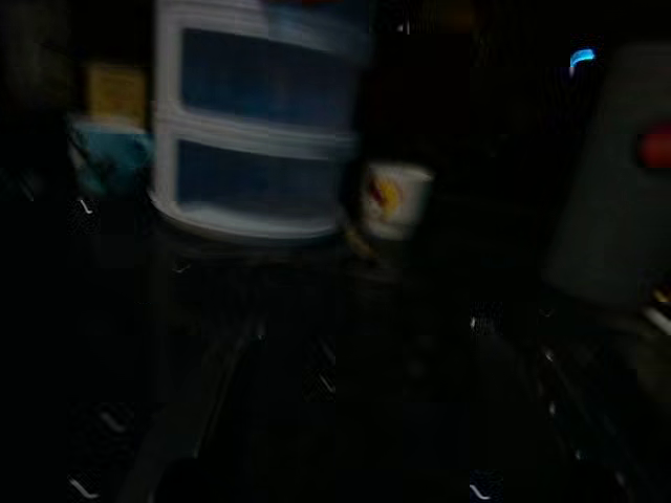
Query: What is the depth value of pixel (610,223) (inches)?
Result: approx. 16.6 in
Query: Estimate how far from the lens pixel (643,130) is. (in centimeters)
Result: approx. 39.0 cm
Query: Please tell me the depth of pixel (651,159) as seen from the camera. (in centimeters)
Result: approx. 38.7 cm
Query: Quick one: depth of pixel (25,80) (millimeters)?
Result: approx. 494 mm
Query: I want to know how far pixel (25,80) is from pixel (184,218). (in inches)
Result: approx. 10.9 in
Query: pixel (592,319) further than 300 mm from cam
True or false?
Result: true
